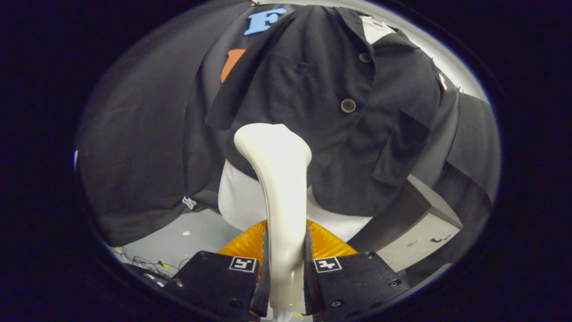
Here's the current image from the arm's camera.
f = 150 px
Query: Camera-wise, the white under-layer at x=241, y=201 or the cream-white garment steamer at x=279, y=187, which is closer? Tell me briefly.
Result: The cream-white garment steamer is in front.
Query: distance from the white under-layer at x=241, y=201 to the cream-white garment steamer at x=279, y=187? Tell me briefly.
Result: It's about 16.8 centimeters.
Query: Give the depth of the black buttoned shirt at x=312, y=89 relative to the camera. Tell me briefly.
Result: The camera is 19.2 centimeters from the black buttoned shirt at x=312, y=89.
